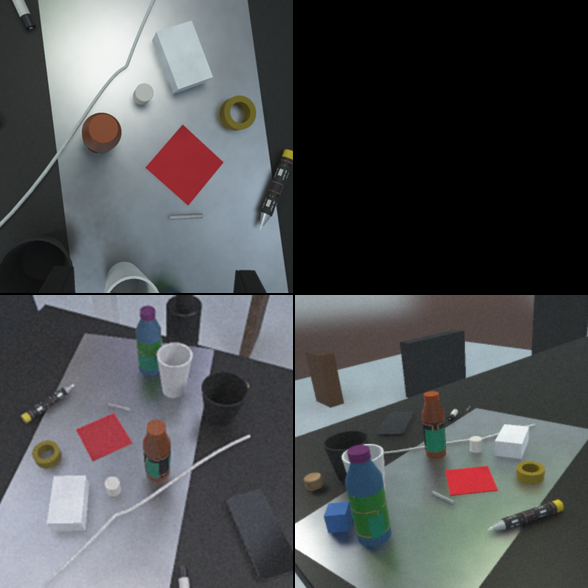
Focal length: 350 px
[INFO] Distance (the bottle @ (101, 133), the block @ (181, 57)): 192mm
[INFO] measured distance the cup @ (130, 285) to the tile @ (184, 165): 185mm
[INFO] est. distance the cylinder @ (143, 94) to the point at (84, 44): 113mm
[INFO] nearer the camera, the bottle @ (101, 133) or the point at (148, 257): the bottle @ (101, 133)
